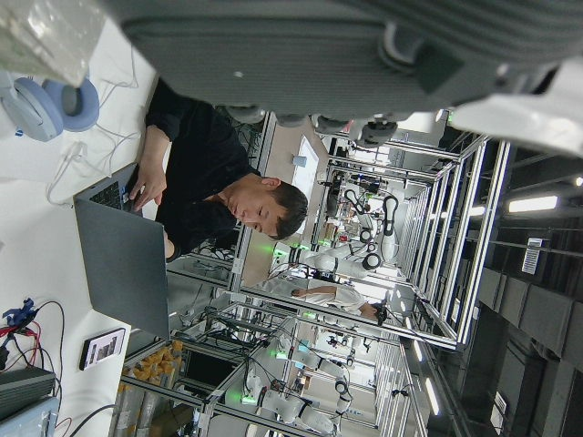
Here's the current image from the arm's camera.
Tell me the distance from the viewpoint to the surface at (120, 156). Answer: 37.9 inches
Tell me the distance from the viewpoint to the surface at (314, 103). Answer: 4.1 inches
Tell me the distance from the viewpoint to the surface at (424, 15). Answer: 2.7 inches
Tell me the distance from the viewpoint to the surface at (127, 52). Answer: 36.1 inches
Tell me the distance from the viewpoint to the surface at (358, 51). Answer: 3.3 inches
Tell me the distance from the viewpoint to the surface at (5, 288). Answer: 31.4 inches
